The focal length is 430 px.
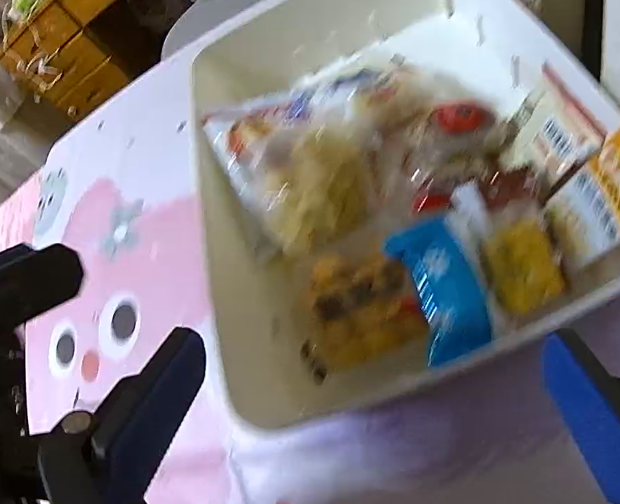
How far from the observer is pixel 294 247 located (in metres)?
0.27

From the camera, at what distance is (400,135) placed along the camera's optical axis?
0.825ft

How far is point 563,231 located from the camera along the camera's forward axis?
0.20 m

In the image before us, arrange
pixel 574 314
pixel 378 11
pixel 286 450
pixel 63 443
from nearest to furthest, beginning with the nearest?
pixel 63 443 < pixel 574 314 < pixel 286 450 < pixel 378 11

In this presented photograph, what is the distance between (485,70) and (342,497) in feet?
1.12

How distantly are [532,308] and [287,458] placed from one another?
0.633 ft

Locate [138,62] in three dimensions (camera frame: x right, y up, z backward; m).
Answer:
(-0.694, 0.710, -1.457)

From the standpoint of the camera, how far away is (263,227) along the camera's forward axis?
28.3 cm

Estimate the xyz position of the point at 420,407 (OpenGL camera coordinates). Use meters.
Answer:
(0.066, -0.099, -0.250)

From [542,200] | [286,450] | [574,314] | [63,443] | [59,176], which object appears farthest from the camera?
[59,176]

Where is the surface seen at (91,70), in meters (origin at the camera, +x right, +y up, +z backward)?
(-0.821, 0.622, -1.309)

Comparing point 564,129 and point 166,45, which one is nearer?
point 564,129

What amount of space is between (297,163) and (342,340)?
0.351ft

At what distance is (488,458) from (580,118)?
21.2 cm

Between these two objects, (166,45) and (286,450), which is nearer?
(286,450)

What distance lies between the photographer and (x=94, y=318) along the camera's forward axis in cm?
41.8

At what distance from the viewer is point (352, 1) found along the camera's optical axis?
32.9 centimetres

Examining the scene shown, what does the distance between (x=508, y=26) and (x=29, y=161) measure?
177.1 cm

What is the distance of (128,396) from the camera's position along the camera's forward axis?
91mm

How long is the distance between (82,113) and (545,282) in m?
1.73

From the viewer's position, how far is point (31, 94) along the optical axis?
136.2cm

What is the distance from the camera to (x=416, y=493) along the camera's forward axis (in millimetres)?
232
